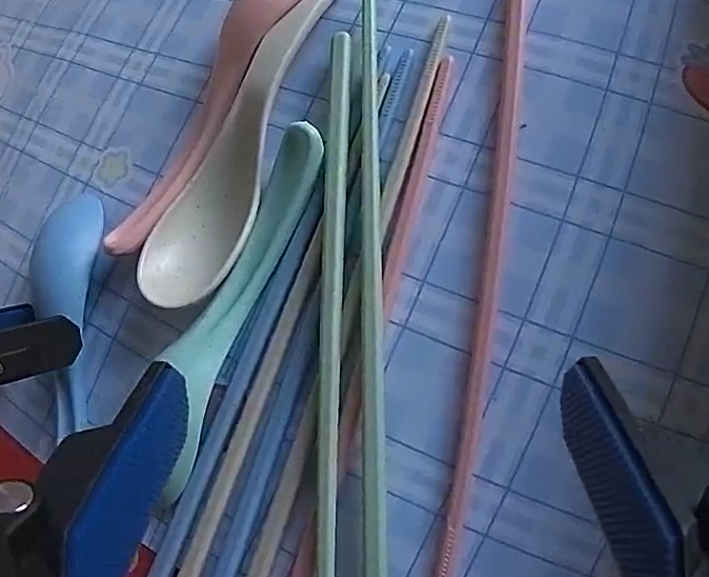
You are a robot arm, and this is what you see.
Which of these is closer to the viewer: pixel (636, 495) or pixel (422, 446)?

Pixel (636, 495).

Depth estimate for pixel (171, 512), please. A rough figure will do.

0.22 m.

What is the depth value of pixel (486, 116)? A rough figure will do.

0.22 m.

How much distance separates the camera from pixel (534, 59)? A rough figure will do.

0.22 m.

So how far away from us is pixel (499, 202) in this picture? A rough figure will do.

0.21 m.

distance from camera to pixel (37, 349)? A rough figure will do.

0.21 m.

Length of the straight line joining pixel (499, 202) and pixel (171, 512)? A rough figure will do.

0.16 m.

